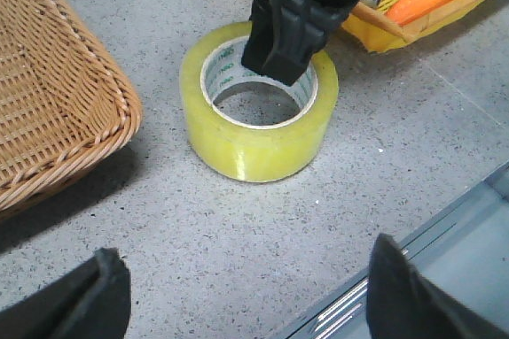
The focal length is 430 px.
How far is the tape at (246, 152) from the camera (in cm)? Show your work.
Actual size ≈ 11.0 cm
Edge pixels: (180, 76), (324, 133)
Size in pixels = √((324 - 180)² + (133 - 76)²) = 155 px
Distance from the camera = focal length · actual size / size in pixels = 430 · 11.0 / 155 = 30.5 cm
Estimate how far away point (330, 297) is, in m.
0.292
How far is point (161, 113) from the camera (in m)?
0.359
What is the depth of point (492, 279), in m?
1.141
